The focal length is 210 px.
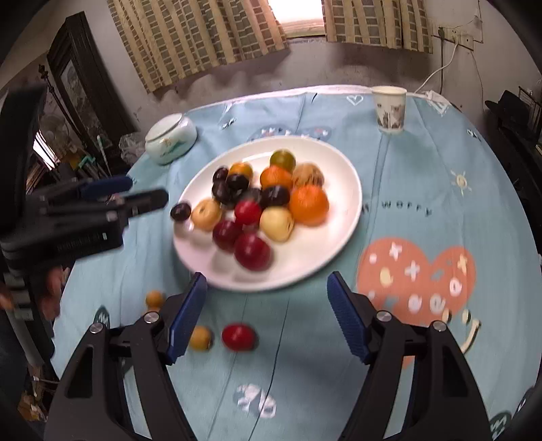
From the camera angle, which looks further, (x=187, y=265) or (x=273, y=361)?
(x=187, y=265)

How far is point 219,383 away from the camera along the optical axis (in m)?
0.164

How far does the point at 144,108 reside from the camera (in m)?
1.129

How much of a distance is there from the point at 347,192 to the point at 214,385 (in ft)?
0.881

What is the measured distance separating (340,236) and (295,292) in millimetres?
73

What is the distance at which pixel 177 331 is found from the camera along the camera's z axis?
0.069 m

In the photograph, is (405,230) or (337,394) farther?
(405,230)

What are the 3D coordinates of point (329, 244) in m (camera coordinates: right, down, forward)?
(0.062, 0.023, 0.208)

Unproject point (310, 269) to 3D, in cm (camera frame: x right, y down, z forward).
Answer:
(3.7, 4.3, 18.1)

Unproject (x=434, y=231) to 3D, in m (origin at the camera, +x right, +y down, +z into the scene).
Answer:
(0.197, 0.012, 0.189)

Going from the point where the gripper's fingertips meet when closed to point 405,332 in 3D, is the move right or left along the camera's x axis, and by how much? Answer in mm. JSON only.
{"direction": "right", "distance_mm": 52}

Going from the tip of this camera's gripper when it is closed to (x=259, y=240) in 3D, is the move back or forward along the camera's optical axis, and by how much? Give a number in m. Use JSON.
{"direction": "forward", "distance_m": 0.078}

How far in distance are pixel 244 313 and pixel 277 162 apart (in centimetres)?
19.9

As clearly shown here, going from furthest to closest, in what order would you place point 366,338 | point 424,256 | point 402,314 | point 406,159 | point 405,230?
1. point 406,159
2. point 405,230
3. point 424,256
4. point 402,314
5. point 366,338

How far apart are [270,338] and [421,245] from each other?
193 millimetres

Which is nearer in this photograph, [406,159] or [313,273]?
[313,273]

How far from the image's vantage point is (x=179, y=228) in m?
0.266

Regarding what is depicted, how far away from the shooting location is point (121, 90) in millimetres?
1001

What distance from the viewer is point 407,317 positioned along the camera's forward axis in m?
0.155

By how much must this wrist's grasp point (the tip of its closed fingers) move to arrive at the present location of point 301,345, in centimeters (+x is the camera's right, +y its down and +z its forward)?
(3.0, 8.1, 4.2)

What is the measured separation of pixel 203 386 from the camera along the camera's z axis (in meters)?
0.163

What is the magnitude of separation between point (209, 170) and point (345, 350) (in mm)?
315

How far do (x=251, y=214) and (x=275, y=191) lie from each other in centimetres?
3.8

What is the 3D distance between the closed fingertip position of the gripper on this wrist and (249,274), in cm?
9.6

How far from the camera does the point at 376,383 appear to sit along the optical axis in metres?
0.041

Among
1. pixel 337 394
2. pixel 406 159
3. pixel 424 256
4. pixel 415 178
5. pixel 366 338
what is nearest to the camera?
pixel 366 338

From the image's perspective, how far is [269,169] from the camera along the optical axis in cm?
25.9
